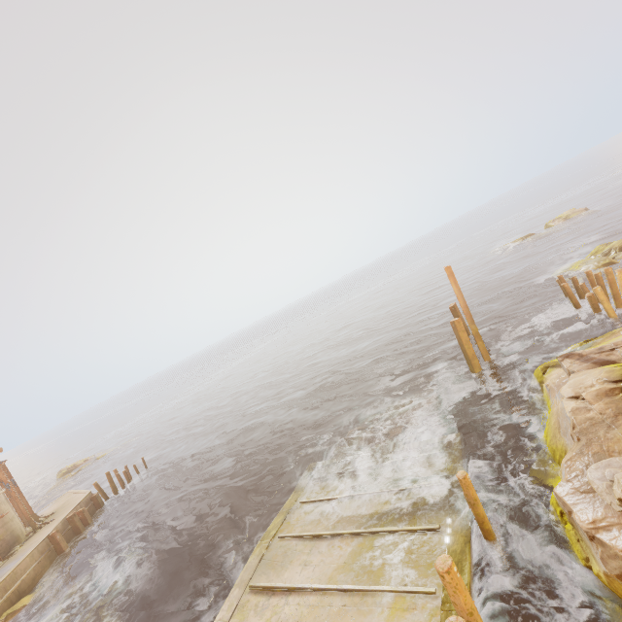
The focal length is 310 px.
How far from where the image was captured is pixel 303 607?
786cm

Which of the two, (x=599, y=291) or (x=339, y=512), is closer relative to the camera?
(x=339, y=512)

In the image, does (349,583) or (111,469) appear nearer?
(349,583)

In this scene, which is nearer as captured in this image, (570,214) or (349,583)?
(349,583)

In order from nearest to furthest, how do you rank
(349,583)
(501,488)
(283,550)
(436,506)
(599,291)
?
(349,583)
(436,506)
(501,488)
(283,550)
(599,291)

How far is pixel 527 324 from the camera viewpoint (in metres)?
19.5

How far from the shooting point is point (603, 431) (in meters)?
6.86

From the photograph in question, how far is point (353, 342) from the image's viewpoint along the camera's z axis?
1516 inches

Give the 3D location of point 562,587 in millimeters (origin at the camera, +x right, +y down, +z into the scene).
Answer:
(5349, 5887, 6621)

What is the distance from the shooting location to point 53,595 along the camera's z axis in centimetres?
1650

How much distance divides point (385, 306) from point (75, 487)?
49.2m

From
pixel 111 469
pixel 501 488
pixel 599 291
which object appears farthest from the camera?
pixel 111 469

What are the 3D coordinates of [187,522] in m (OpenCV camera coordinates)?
(-6.75, 11.51, 16.94)

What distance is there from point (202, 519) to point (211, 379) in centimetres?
6393

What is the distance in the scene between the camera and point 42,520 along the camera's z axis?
71.2 ft

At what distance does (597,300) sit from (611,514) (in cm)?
1376

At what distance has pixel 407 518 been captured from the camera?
29.6ft

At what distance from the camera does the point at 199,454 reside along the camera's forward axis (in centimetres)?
2683

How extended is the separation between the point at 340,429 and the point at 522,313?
14.8 meters

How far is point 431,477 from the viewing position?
33.3 ft

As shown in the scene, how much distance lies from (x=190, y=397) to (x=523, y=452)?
65.6 meters

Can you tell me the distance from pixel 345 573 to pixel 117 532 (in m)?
19.5

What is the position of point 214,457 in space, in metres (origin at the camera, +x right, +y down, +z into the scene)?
(-7.58, 11.47, 24.39)
